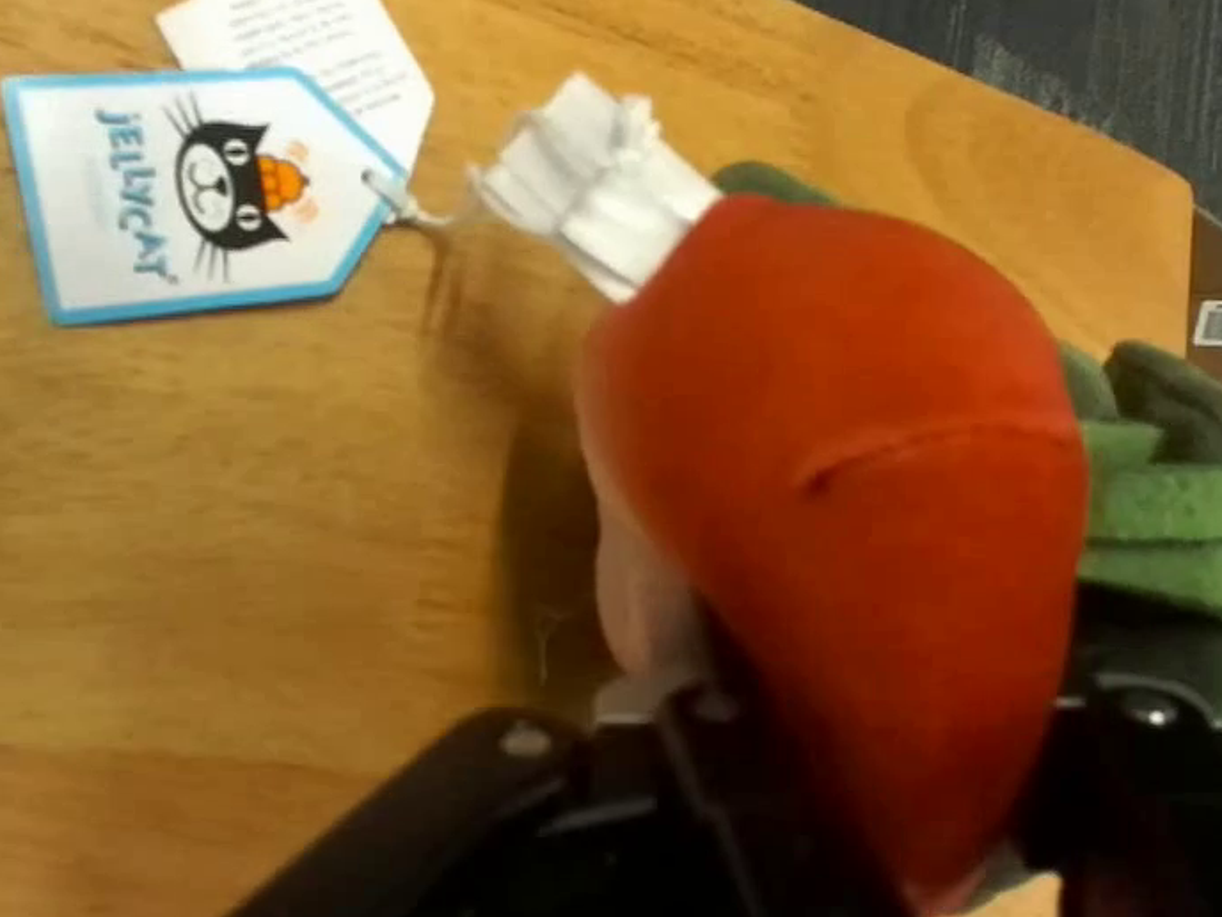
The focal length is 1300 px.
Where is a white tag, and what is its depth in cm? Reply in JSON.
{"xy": [201, 210], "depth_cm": 18.2}
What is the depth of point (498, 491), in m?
0.202
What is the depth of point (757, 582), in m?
0.135
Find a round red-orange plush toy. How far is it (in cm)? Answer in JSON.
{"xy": [833, 441], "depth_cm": 13.1}
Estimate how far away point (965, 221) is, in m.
0.249
